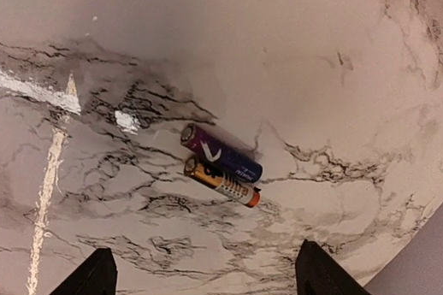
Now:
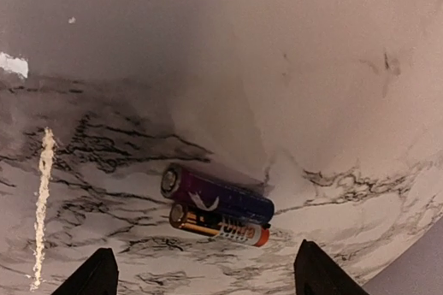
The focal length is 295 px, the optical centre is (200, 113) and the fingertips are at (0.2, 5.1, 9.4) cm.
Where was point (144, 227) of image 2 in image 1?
[163, 182]
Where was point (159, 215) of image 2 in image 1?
[175, 171]
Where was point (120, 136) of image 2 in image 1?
[156, 99]
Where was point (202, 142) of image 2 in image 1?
[210, 108]
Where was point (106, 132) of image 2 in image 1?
[147, 95]
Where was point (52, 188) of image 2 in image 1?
[100, 140]
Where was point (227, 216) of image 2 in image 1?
[227, 172]
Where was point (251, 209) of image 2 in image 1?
[244, 164]
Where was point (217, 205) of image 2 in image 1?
[220, 156]
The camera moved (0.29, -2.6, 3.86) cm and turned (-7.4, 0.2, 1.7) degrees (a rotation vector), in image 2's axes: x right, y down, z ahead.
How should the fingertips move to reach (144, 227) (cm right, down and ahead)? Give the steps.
In image 1: (163, 182)
Lens distortion: small
With the camera's turn undone = (163, 182) rotated by (7.4, -0.2, -1.7) degrees = (164, 144)
Shift in y = 144 − 227 = -83 px
Pixels from centre = 144 − 113 = 31 px
Depth = (focal length × move down − pixels from centre × move ahead) ÷ shift = (295 × (-2.6) − 31 × 3.86) ÷ (-83) = (-767 − 119.66) ÷ (-83) = -886.66 ÷ (-83) = 10.7 cm
Right of the camera ≈ -2.1 cm
Down from the camera ≈ 4.4 cm
Offset = (right, down, depth) − fingertips = (-2.1, 4.4, 10.7) − (0.2, 5.1, 9.4) = (-2.3, -0.7, 1.3) cm
Is that point where the fingertips would close? no
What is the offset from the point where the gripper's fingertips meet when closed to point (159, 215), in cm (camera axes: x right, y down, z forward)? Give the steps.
In image 1: (175, 171)
Lens distortion: small
With the camera's turn undone = (175, 171) rotated by (7.4, -0.2, -1.7) degrees = (176, 133)
Shift in y = 133 − 215 = -82 px
Pixels from centre = 133 − 113 = 20 px
Depth = (focal length × move down − pixels from centre × move ahead) ÷ shift = (295 × (-2.6) − 20 × 3.86) ÷ (-82) = (-767 − 77.2) ÷ (-82) = -844.2 ÷ (-82) = 10.3 cm
Right of the camera ≈ -1.5 cm
Down from the camera ≈ 3.7 cm
Offset = (right, down, depth) − fingertips = (-1.5, 3.7, 10.3) − (0.2, 5.1, 9.4) = (-1.7, -1.4, 0.9) cm
Is that point where the fingertips would close? maybe
